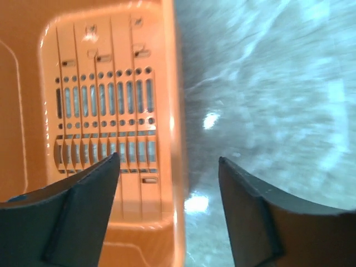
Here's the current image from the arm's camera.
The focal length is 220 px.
Q: Give me the fingertip distance to the orange basket at (x=100, y=111).
1: 0.915 m
2: 0.239 m
3: 0.468 m
4: 1.790 m
A: 2: 0.239 m
